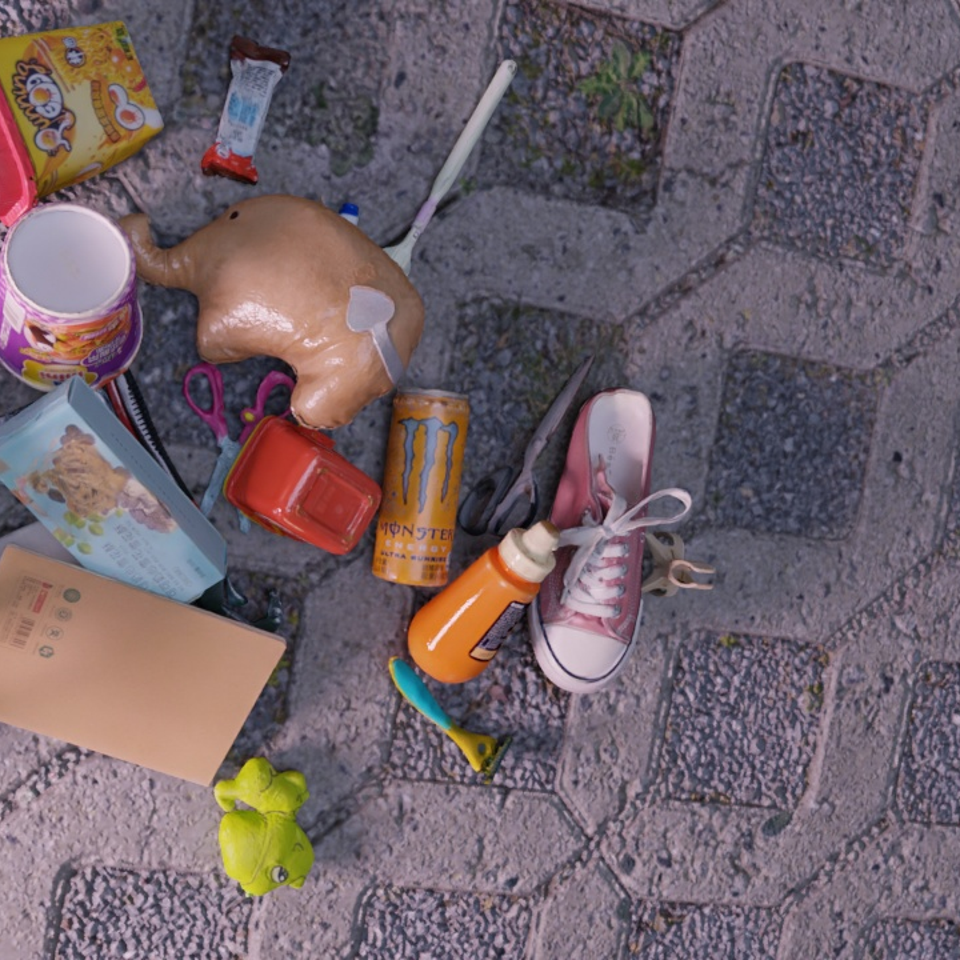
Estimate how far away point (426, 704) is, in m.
0.941
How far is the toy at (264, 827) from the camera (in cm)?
92.8
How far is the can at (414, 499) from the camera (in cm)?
91.9
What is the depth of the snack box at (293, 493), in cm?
87.7
